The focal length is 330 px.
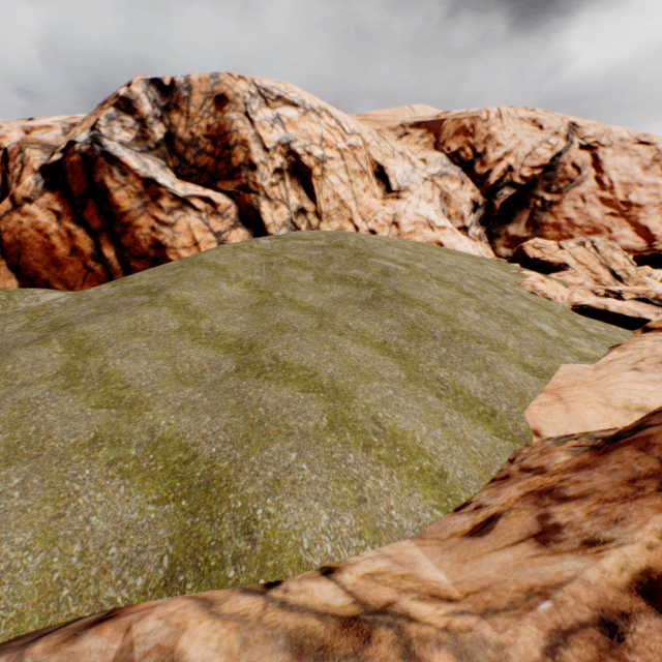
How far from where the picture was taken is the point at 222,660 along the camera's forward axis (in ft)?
8.00

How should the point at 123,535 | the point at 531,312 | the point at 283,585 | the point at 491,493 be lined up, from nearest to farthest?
1. the point at 283,585
2. the point at 123,535
3. the point at 491,493
4. the point at 531,312

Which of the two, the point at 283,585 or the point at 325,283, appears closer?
the point at 283,585

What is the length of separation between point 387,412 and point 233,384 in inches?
136

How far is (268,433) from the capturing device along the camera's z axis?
19.0ft

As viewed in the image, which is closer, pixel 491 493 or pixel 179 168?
pixel 491 493

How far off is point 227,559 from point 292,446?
6.05 ft

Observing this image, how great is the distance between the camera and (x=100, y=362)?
837 cm

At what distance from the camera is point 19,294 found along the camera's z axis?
2036 cm

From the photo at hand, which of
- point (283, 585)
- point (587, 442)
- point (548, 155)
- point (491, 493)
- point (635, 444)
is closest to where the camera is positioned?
point (283, 585)

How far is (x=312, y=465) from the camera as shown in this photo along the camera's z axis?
518 cm

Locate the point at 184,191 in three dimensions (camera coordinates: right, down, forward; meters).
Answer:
(-9.10, -8.65, 20.58)

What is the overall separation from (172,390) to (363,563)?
5488 mm

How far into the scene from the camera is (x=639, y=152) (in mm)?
32594

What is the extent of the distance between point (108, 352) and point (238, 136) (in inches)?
696

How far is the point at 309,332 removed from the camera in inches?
388

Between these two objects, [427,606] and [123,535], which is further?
[123,535]

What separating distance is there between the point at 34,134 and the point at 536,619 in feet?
104

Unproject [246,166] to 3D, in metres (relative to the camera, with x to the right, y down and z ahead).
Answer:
(-5.28, -10.33, 20.73)

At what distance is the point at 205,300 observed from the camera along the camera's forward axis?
12.0 meters

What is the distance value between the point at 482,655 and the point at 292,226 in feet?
73.5

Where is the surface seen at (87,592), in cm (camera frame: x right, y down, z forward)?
(-287, 308, 390)

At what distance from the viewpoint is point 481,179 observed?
32.1m
